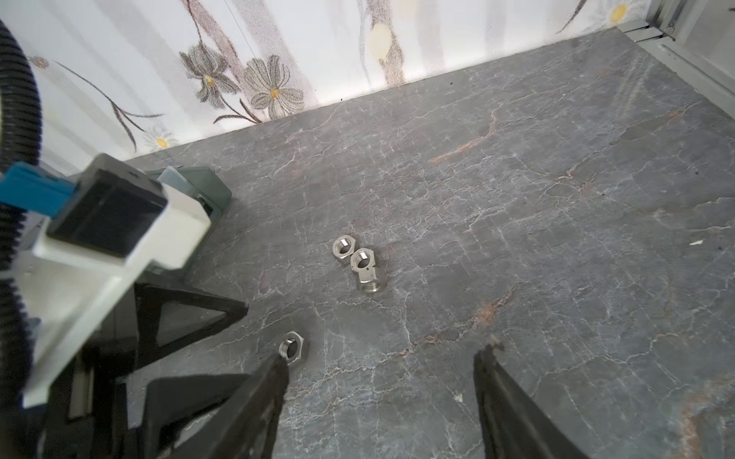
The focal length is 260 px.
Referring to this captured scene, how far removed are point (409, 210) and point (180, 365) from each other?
0.879 feet

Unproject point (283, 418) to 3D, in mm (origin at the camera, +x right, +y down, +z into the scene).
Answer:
(-70, 141, 200)

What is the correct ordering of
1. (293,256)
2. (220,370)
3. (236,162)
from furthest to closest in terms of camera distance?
1. (236,162)
2. (293,256)
3. (220,370)

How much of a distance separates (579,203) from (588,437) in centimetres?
16.7

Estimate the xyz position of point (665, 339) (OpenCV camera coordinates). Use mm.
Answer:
(187, 70, 165)

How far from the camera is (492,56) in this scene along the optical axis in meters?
0.396

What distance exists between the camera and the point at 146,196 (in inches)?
4.17

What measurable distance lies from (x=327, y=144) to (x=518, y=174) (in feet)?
0.862

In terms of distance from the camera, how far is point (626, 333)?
0.172 meters

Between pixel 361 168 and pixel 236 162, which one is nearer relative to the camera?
pixel 361 168

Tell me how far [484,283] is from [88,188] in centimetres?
23.9

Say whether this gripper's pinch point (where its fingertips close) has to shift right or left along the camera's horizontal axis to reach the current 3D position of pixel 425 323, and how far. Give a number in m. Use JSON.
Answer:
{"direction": "right", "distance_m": 0.042}

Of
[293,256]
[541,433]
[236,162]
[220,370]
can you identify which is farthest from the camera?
[236,162]

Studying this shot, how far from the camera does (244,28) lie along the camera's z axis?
38.9cm

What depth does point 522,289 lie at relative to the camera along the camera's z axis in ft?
0.673

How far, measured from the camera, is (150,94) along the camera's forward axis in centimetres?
47.1

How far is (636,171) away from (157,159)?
29.74 inches

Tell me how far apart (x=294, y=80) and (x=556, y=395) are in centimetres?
49.5

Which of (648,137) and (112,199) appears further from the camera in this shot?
(648,137)

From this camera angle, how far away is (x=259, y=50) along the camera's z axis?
41.0 cm

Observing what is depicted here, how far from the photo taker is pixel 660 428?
0.145m

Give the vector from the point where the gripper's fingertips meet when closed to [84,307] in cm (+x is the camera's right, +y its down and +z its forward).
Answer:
(-11.5, -1.9, 0.7)

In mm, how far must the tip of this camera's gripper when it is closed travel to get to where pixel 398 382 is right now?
116

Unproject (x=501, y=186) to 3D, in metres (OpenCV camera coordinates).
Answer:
(0.130, -0.035, 0.264)

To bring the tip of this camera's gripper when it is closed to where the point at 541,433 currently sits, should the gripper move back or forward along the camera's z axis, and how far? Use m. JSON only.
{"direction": "back", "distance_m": 0.035}

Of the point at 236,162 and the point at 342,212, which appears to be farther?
the point at 236,162

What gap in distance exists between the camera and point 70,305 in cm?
10.0
